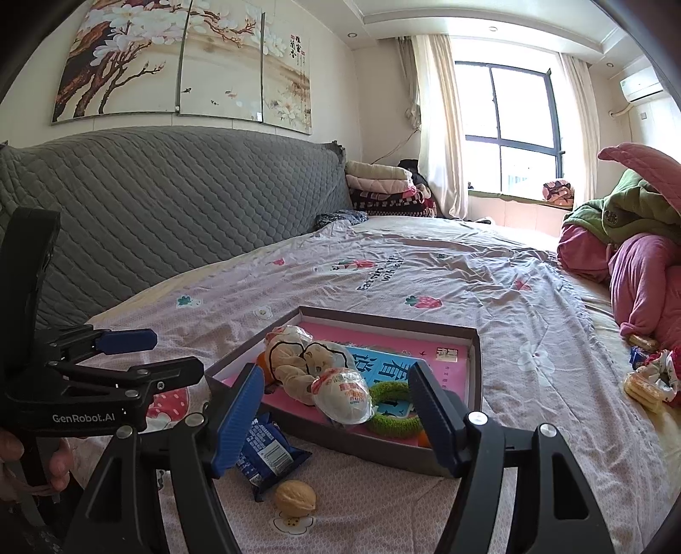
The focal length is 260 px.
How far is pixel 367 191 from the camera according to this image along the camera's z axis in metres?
1.92

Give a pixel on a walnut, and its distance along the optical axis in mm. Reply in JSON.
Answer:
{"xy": [295, 497], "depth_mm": 155}

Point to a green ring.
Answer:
[392,419]

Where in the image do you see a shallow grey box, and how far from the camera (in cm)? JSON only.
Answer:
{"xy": [383, 445], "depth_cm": 18.7}

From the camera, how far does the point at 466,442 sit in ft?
0.22

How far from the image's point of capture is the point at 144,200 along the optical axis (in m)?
0.62

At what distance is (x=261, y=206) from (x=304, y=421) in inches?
42.71

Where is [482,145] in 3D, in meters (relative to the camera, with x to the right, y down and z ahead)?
(1.876, -1.985, 2.581)

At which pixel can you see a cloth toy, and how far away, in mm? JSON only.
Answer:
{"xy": [297, 362], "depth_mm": 283}

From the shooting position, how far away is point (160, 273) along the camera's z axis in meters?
0.69

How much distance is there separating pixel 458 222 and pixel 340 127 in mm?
1557

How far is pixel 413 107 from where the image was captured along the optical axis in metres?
2.15

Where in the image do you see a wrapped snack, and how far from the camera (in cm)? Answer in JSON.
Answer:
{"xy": [340, 393], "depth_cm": 21.2}

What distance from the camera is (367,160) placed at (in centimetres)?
264.3

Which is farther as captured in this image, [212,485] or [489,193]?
[489,193]

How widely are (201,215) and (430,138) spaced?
239.3 cm

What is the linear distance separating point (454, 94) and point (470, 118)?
0.77m

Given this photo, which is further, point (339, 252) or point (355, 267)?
point (339, 252)

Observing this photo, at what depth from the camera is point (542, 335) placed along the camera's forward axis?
13.69 inches

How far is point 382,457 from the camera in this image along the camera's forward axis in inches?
7.62

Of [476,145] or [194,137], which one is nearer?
[194,137]

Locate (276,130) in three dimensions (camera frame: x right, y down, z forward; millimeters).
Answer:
(-406, -1102, 1431)

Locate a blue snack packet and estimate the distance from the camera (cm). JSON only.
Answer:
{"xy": [264, 447], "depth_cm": 19.8}
